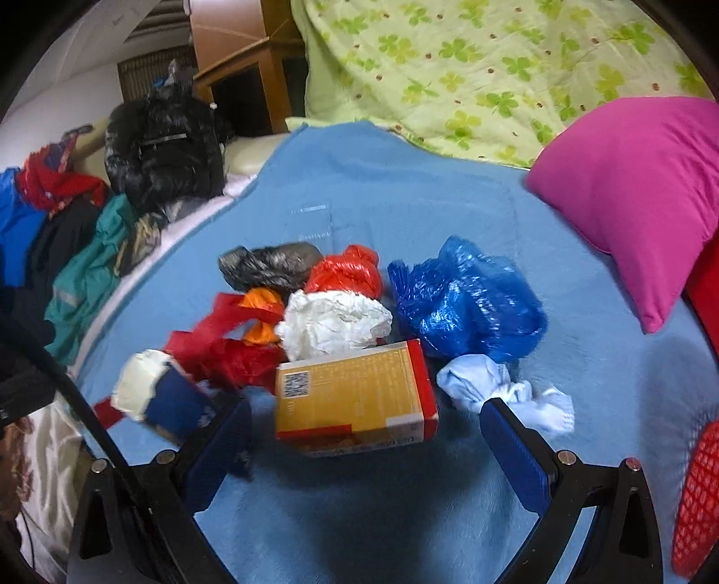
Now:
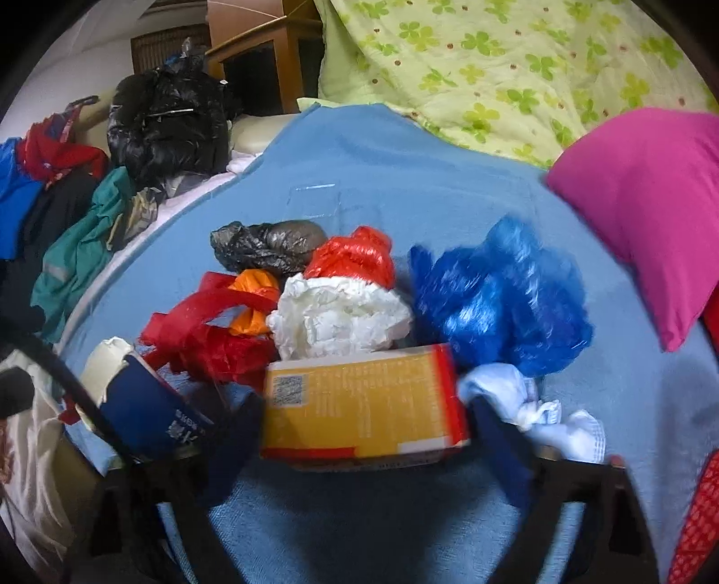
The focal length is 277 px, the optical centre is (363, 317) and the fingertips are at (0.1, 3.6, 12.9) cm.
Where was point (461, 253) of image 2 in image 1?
[429, 265]
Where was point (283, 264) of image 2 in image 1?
[286, 283]
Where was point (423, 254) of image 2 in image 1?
[400, 268]
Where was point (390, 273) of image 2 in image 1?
[378, 284]
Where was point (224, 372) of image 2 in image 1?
[242, 376]
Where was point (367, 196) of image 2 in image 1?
[357, 214]
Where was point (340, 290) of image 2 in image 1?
[335, 302]
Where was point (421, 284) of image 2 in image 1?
[399, 293]
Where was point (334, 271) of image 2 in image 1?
[330, 285]
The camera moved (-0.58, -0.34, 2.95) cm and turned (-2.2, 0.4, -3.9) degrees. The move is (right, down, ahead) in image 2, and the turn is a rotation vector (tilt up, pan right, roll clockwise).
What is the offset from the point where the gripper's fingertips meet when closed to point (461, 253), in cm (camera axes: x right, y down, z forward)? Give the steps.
Match in image 1: (429, 265)
Lens distortion: too large to triangulate
Estimated depth ≈ 13.5 cm
Right of the camera ≈ 5.1 cm
Down from the camera ≈ -3.3 cm
From the fingertips = (right, down, depth) - fingertips = (5.1, -3.3, 13.5) - (0.1, 3.6, 12.9) = (5.0, -6.9, 0.6) cm
Between the fingers? no
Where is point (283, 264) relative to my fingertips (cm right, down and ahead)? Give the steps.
Match in image 1: (286, 283)
Lens distortion: small
Without the rotation = (286, 283) rotated by (2.2, -0.4, 3.9) degrees = (286, 267)
Disparity in x = 286 - 283 = 3 px, too small to triangulate
Estimated depth ≈ 20.2 cm
Right of the camera ≈ -6.1 cm
Down from the camera ≈ -4.0 cm
From the fingertips = (right, down, depth) - fingertips = (-6.1, -4.0, 20.2) - (0.1, 3.6, 12.9) = (-6.2, -7.6, 7.3) cm
Between the fingers? no
